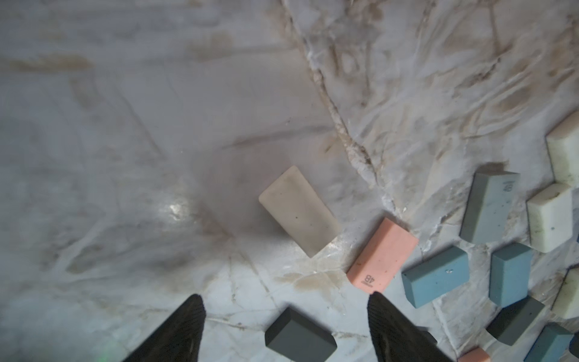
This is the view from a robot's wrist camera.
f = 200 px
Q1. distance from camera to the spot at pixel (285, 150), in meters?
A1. 0.106 m

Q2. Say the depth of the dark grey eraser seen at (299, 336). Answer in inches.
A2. 5.1 in

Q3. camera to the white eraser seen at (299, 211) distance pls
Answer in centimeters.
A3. 10.6 cm

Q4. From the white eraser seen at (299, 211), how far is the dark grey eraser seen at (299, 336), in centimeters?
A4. 8.1 cm

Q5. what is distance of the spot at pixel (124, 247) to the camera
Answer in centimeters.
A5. 10.5 cm

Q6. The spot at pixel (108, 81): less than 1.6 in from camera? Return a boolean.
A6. false

